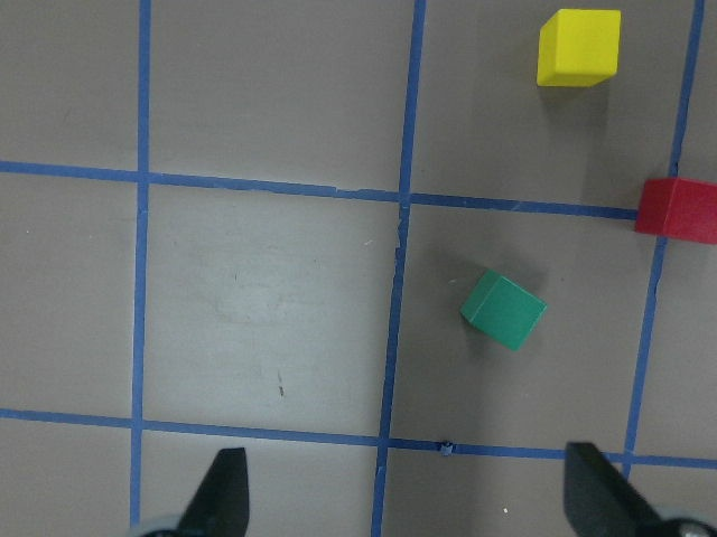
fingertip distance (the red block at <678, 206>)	0.383 meters
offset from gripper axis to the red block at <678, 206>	0.247 meters to the right; 0.080 meters up
